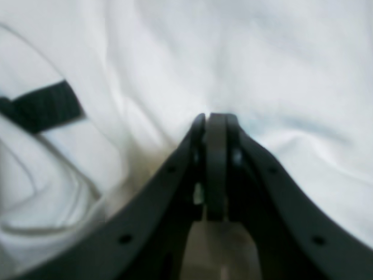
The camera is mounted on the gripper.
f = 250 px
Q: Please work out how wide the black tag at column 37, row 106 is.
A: 2.4 centimetres, roughly.
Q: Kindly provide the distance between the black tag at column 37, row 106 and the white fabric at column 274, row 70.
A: Close to 14.2 centimetres.
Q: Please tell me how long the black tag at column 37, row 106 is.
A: About 4.4 centimetres.
